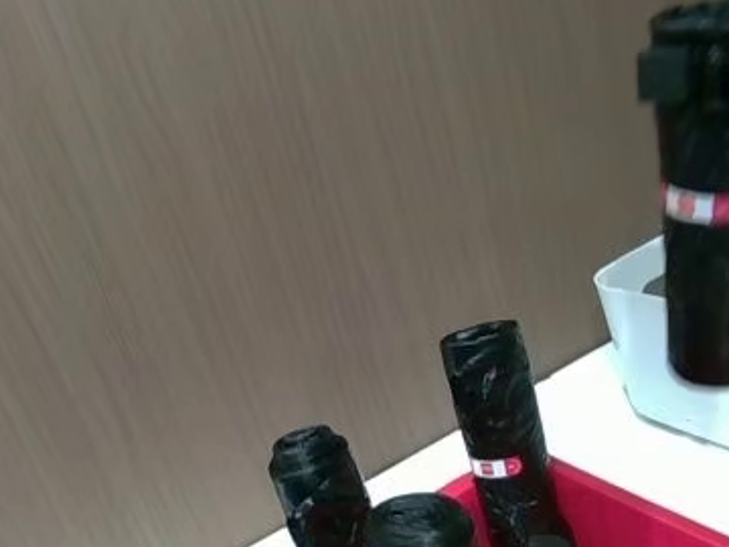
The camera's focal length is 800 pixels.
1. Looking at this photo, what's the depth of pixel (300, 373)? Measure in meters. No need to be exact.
0.60m
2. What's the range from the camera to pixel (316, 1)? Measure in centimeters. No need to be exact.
57cm
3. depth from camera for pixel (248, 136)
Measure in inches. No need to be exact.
22in
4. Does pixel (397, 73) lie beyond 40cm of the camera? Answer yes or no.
Yes
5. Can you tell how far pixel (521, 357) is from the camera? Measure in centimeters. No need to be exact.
45cm
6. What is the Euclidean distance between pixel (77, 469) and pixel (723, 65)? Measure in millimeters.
454mm
